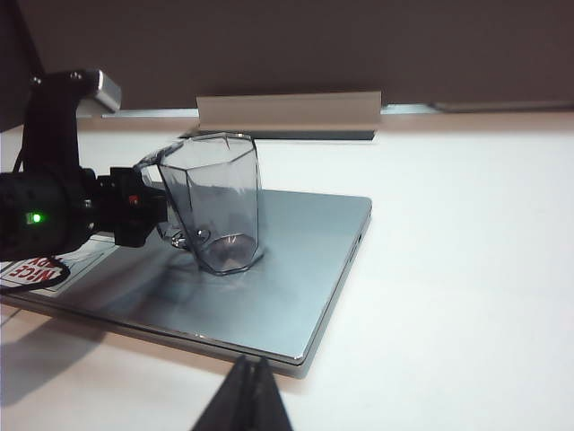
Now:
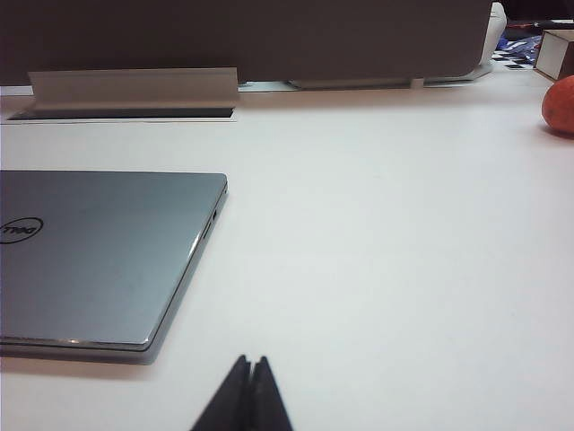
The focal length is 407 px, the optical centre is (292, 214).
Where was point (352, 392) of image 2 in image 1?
out of view
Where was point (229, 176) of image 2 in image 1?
[373, 200]
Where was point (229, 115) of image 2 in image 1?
[371, 138]
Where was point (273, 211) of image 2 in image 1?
[419, 239]
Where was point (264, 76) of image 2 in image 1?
[408, 99]
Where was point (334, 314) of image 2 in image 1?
[492, 360]
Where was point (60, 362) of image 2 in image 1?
[225, 360]
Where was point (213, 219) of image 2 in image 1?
[358, 242]
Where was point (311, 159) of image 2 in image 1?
[460, 187]
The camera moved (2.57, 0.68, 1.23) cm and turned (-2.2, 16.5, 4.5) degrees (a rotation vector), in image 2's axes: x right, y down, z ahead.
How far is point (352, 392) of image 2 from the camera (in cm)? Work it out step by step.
In image 1: out of view, so can't triangulate
Estimated depth ≈ 24.2 cm
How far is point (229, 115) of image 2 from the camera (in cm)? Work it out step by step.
In image 1: (371, 138)
Lens distortion: small
With the camera's turn undone = (371, 138) rotated by (2.2, -16.5, -4.5) degrees = (246, 121)
Parallax in x = 246 - 229 = 17 px
Pixels from centre = 246 - 292 = -46 px
Depth = (focal length · move right - pixels from centre · move ahead) / parallax = (407 · 2.57 - (-46) · 1.23) / 17 = (1045.99 - (-56.58)) / 17 = 1102.57 / 17 = 64.9 cm
